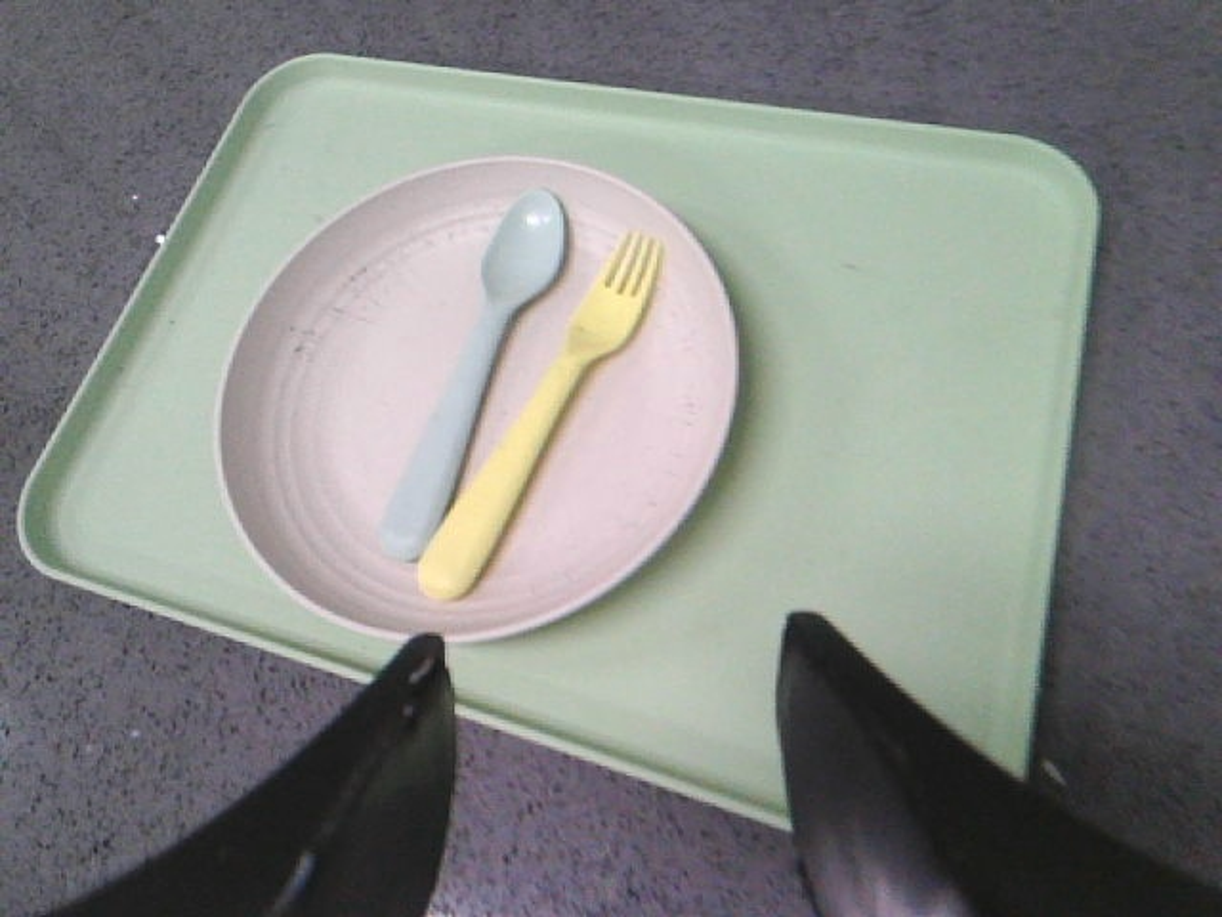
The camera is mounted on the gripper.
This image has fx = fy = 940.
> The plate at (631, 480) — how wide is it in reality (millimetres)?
Approx. 193 mm
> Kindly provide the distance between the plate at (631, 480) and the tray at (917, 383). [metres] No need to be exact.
Approx. 0.11 m
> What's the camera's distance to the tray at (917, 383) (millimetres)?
Approx. 344 mm
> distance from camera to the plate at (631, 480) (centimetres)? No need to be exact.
Approx. 35 cm
